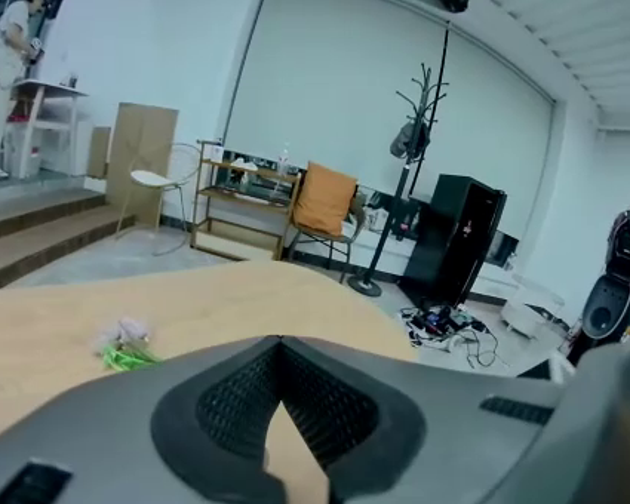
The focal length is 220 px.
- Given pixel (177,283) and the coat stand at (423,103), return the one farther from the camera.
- The coat stand at (423,103)
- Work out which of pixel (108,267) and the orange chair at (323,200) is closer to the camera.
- Pixel (108,267)
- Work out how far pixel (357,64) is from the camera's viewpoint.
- 151.3 centimetres
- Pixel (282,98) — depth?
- 156.6 centimetres
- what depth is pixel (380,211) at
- 198.8 centimetres
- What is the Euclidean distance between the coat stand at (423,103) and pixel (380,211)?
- 95.2 centimetres
